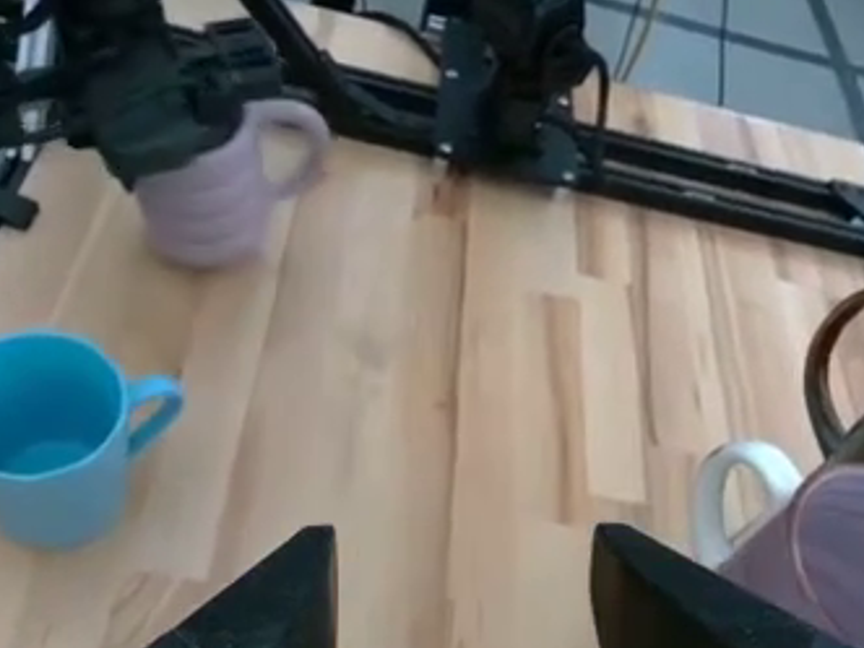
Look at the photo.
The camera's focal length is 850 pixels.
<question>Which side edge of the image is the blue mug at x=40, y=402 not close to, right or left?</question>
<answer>right</answer>
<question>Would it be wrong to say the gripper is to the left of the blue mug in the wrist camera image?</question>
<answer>yes</answer>
